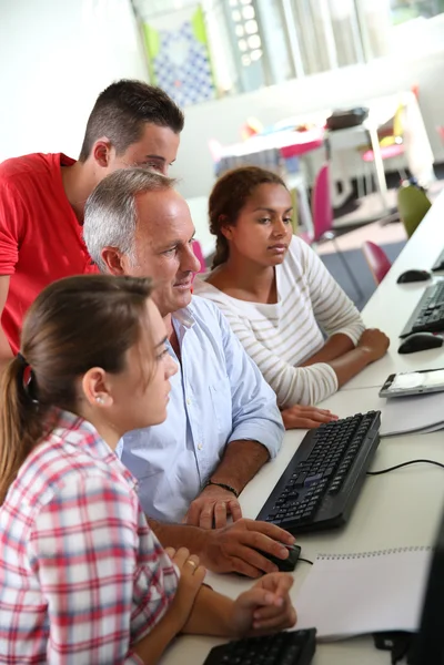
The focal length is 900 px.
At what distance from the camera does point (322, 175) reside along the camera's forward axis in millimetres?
6105

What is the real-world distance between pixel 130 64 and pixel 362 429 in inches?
348

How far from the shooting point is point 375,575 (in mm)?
1265

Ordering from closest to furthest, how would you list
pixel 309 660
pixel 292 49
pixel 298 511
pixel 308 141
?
pixel 309 660, pixel 298 511, pixel 308 141, pixel 292 49

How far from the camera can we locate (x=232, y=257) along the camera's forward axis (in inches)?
97.7

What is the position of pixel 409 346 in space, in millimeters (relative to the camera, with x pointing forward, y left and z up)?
(2357, -488, -36)

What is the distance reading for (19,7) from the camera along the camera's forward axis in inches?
321

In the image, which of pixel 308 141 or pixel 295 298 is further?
pixel 308 141

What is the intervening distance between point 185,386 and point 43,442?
0.66 metres

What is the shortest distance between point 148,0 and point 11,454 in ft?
31.1

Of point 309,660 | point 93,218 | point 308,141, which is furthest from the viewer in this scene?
point 308,141

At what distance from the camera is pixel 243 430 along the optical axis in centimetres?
187

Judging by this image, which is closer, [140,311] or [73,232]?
[140,311]

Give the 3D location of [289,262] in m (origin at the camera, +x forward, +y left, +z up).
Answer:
(2.61, -0.19, 0.20)

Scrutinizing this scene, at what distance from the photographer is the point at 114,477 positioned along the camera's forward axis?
112 centimetres

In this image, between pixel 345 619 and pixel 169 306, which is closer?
pixel 345 619

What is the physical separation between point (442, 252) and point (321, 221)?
2875mm

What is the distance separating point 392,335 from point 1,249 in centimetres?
113

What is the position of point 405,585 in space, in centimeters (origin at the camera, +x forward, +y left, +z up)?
(121, -25, -34)

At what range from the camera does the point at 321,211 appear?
6.10 meters

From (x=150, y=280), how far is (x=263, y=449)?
65 cm

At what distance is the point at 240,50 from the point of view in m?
9.80

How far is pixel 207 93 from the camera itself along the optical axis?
32.7 ft
